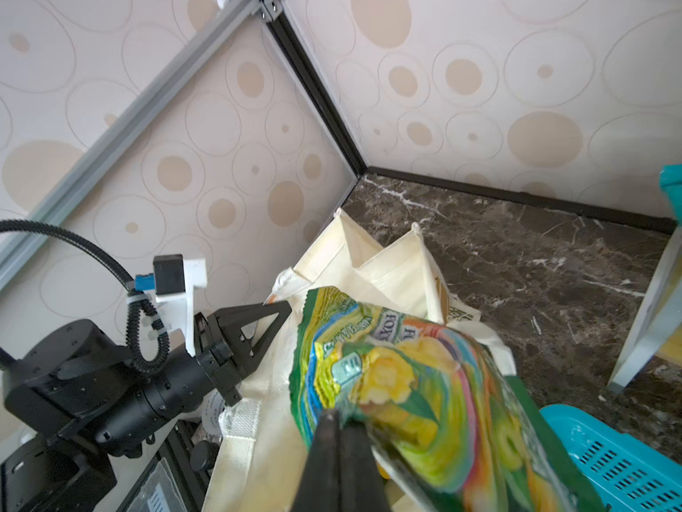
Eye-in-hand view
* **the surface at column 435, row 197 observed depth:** 63.6 cm
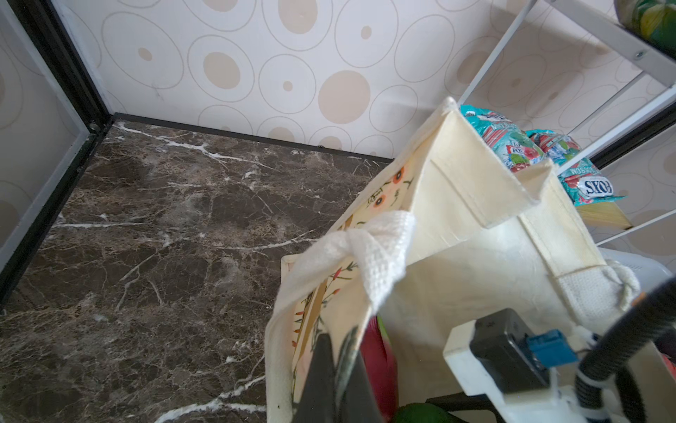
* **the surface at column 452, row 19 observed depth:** 38.2 cm
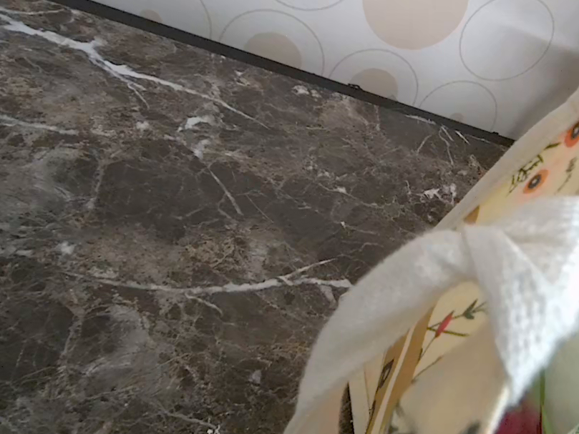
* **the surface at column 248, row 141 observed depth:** 42.9 cm
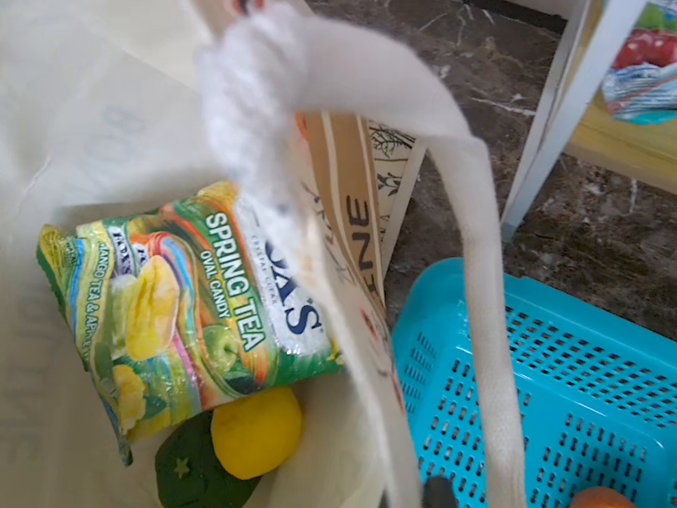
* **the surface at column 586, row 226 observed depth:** 36.4 cm
